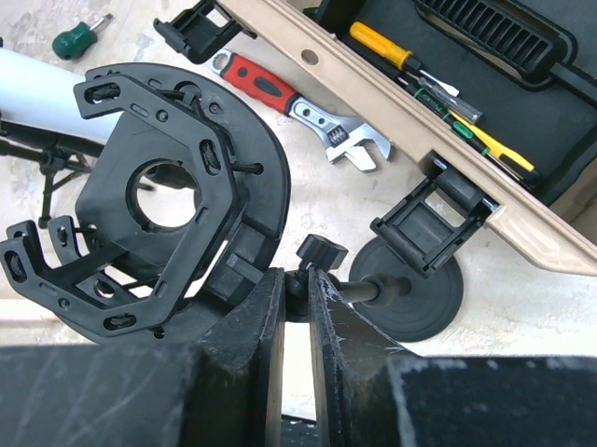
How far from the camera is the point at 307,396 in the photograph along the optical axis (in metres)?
0.428

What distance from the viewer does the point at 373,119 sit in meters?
0.253

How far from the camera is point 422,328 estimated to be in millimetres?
379

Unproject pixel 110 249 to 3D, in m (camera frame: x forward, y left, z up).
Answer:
(0.165, 0.076, -0.010)

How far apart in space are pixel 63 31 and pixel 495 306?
0.696 m

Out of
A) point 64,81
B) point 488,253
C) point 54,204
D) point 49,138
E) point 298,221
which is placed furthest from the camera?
point 54,204

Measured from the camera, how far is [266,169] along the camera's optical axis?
0.466ft

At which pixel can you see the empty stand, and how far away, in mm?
(421,303), 381 mm

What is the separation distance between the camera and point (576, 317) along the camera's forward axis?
0.349 metres

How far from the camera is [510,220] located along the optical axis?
0.219 metres

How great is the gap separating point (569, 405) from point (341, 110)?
16.93 inches

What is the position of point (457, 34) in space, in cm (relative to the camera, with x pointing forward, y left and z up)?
(35.4, -13.9, 16.5)

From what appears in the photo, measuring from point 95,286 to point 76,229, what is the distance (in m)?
0.025

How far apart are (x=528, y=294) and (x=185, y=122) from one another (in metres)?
0.352

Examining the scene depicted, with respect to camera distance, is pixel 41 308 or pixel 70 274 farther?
pixel 41 308

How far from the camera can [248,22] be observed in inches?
11.50

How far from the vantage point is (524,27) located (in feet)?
0.982

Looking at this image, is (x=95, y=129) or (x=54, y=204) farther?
(x=54, y=204)
